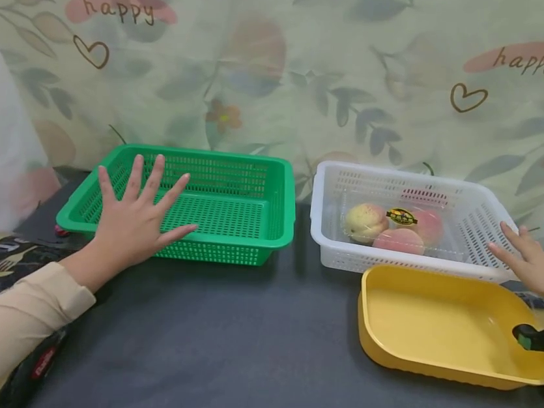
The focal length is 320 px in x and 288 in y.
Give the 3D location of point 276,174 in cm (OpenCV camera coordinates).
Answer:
(0.9, -6.6, 64.9)

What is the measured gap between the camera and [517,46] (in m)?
0.489

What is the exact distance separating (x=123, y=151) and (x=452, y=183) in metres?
0.653

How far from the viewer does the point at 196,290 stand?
20.17 inches

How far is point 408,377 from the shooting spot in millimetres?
434

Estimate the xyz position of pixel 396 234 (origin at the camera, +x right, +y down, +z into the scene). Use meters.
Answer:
(0.211, 0.058, 0.553)

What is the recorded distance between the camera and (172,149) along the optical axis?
25.43 inches

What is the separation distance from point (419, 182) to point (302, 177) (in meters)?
0.241

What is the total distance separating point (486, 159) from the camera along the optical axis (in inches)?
24.91

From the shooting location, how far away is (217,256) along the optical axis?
0.494 meters

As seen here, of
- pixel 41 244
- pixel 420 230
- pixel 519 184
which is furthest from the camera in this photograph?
pixel 519 184

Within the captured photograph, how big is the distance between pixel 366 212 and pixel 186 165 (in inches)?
14.73

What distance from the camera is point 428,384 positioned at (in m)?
0.430

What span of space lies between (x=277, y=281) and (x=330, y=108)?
0.356 metres

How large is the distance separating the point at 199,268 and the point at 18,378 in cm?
27.1

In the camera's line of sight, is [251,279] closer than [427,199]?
Yes

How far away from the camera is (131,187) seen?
40.8 centimetres

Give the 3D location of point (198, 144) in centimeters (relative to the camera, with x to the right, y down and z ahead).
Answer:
(-14.9, -13.4, 65.8)

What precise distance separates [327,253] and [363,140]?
10.40 inches

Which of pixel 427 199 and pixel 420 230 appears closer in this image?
pixel 420 230

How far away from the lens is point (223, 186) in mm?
693

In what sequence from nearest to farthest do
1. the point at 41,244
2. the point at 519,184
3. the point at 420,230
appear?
the point at 41,244
the point at 420,230
the point at 519,184
